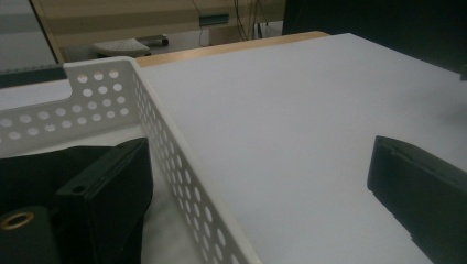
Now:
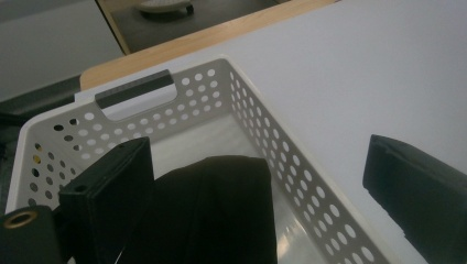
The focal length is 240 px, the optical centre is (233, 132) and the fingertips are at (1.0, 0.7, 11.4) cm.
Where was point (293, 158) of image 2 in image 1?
[177, 160]
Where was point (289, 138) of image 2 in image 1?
[173, 136]
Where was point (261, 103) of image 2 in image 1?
[155, 106]
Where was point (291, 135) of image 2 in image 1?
[176, 134]
